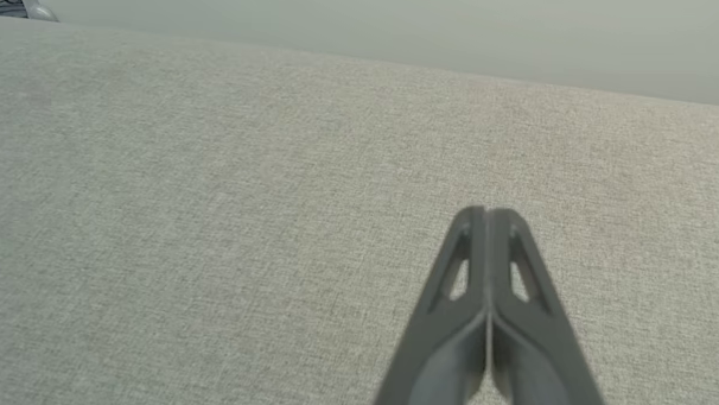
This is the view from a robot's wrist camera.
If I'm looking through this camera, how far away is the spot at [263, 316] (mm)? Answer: 269
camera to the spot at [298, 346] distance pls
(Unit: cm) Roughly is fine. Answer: 26
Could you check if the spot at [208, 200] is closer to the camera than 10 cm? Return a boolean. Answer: false
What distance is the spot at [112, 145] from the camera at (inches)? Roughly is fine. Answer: 15
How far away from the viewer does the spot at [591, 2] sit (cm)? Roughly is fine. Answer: 57
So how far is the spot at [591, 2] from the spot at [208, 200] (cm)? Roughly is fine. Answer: 45
